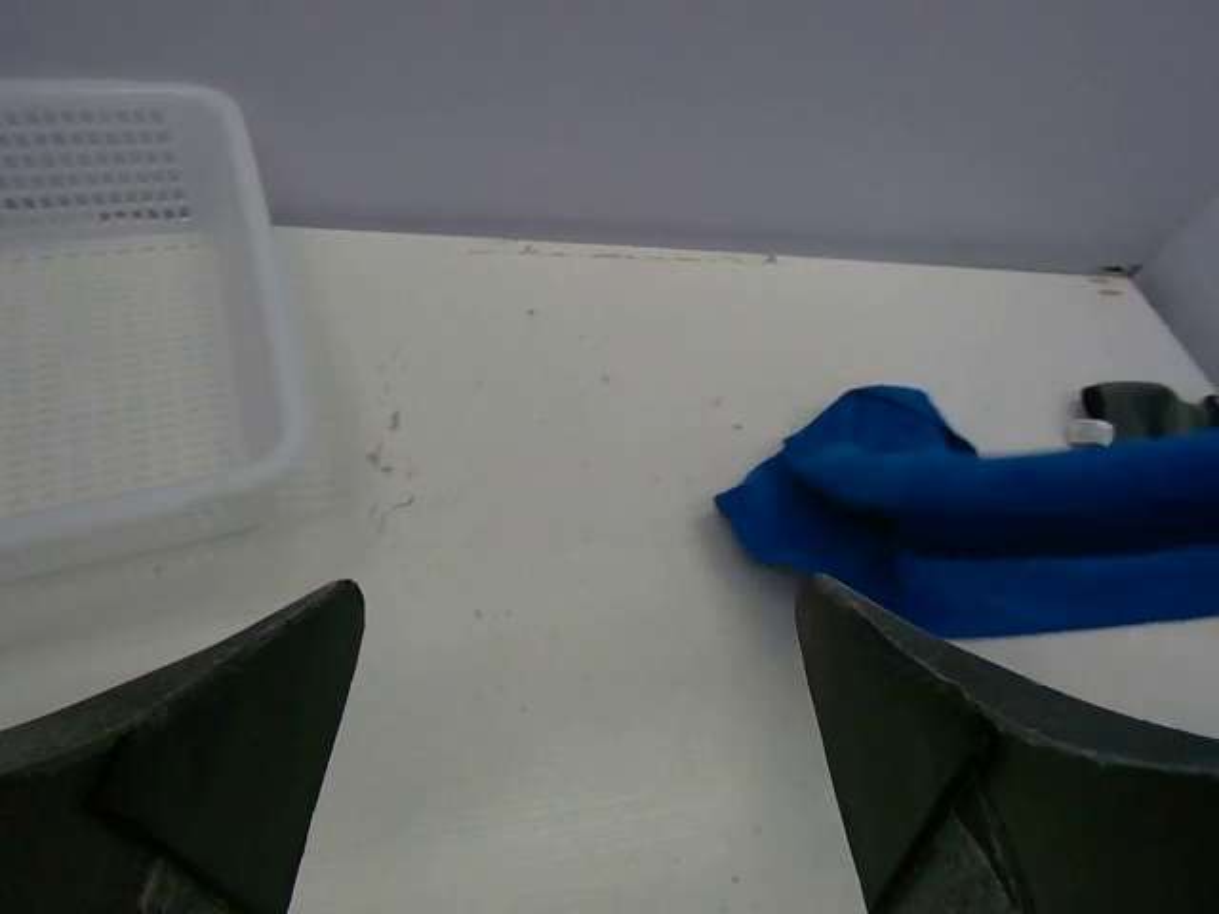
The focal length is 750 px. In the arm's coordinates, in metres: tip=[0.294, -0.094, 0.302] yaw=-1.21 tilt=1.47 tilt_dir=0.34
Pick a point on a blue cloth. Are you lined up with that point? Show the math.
Blue cloth: at (882, 486)
Going straight down, the gripper lands at: (491, 835)
Offset right in the image: about 0.194 m
Offset up in the image: about 0.165 m
Image right, in the arm's axes = (cos(yaw), sin(yaw)) = (cos(-1.21), sin(-1.21)) = (0.353, -0.936)
Image up, in the arm's axes = (-sin(yaw), cos(yaw)) = (0.936, 0.353)
Move = offset right * image right + offset up * image up = 0.194 * (0.353, -0.936) + 0.165 * (0.936, 0.353) = (0.223, -0.123) m
New position = tip + move = (0.294, -0.094) + (0.223, -0.123) = (0.517, -0.217) m
Length of the move = sqrt(0.223^2 + (-0.123)^2) = 0.255 m
Lined up (within 0.02 m)? 0.255 >= 0.02, so no
